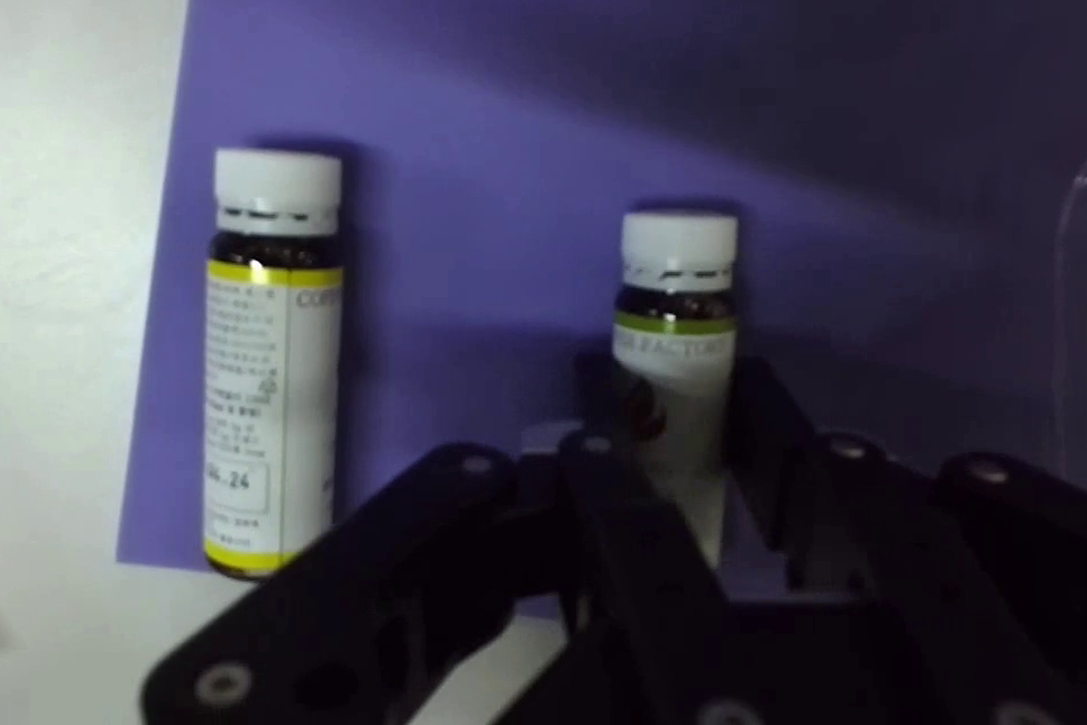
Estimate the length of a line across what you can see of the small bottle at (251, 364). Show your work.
Actual span ≈ 2.3 cm
Edge pixels: (206, 363), (337, 367)
Span in pixels = √((337 - 206)² + (367 - 363)²) = 131 px
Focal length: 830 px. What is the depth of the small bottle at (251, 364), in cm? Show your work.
Depth = focal length · actual span / span in pixels = 830 · 2.3 / 131 = 14.6 cm
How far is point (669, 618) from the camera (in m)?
0.08
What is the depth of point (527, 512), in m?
0.12
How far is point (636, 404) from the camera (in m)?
0.16
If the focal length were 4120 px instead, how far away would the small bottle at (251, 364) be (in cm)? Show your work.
Depth = focal length · actual span / span in pixels = 4120 · 2.3 / 131 = 72.3 cm
